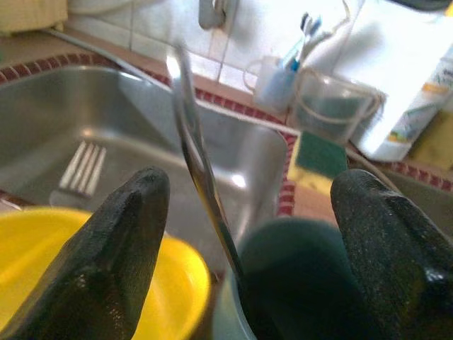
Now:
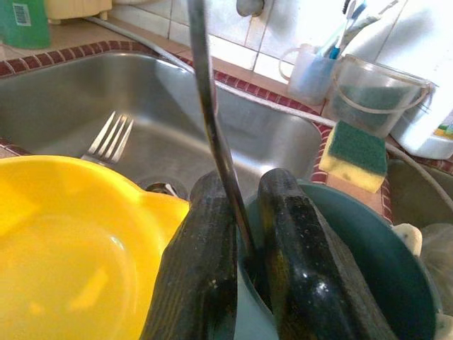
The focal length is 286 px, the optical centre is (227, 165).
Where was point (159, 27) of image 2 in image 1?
[120, 38]
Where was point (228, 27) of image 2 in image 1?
[192, 39]
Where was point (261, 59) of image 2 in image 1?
[225, 71]
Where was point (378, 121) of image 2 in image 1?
[338, 129]
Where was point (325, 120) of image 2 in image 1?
[289, 130]
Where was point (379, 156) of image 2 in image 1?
[341, 164]
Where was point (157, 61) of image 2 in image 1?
[120, 74]
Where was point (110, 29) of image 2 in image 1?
[66, 41]
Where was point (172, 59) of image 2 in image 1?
[136, 72]
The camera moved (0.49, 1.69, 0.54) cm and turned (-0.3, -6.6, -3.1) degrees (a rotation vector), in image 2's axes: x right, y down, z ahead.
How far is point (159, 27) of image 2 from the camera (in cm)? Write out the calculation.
Same point in image 1: (120, 38)
Lens distortion: small
Without the rotation = (120, 38) rotated by (0.3, 6.6, 3.1) degrees = (163, 36)
Parallax in y = 36 - 27 = 9 px, too small to triangulate
Estimated depth: about 58.2 cm
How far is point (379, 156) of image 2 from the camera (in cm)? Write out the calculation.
Same point in image 1: (341, 164)
Lens distortion: small
Without the rotation = (341, 164) rotated by (0.3, 6.6, 3.1) degrees = (381, 170)
Parallax in y = 170 - 156 = 14 px
Pixels from centre = 170 - 165 = 5 px
Depth = (focal length * move down - pixels from centre * move ahead) / parallax = (286 * 1.69 - 5 * 0.54) / 14 = (483.34 - 2.7) / 14 = 480.64 / 14 = 34.3 cm
